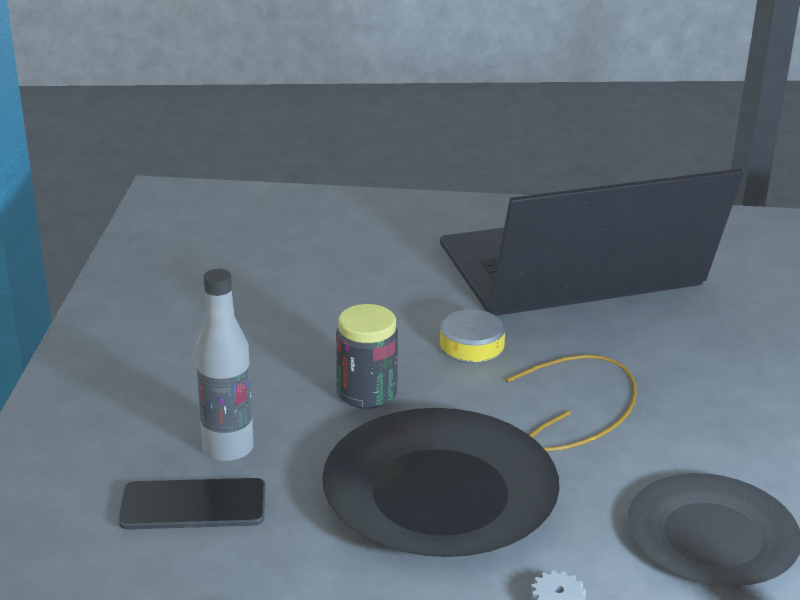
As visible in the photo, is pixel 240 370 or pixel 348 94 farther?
pixel 348 94

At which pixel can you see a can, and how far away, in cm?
(472,336), 174.0 cm

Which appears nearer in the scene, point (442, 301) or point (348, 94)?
point (442, 301)

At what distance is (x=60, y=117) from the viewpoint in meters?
4.630

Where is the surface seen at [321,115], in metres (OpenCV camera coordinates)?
(-0.272, -0.640, 4.679)

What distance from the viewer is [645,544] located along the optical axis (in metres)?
1.434

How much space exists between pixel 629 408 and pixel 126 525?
622mm

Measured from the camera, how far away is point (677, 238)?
1.843m

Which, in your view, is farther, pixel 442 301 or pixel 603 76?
pixel 603 76

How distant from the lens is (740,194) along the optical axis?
2.592 m

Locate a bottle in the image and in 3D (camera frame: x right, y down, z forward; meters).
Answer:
[223,374], at (-0.197, 0.083, 1.506)

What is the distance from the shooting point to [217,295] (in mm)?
1470

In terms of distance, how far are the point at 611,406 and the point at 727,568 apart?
12.18 inches

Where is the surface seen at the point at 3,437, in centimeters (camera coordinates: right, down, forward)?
(-47.0, 16.3, 159.9)

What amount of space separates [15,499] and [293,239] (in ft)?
2.200

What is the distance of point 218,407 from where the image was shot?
5.015 ft

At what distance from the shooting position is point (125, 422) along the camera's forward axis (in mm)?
1628

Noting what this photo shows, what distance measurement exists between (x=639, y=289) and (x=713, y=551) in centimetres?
53.9

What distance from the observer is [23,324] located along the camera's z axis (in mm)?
2415
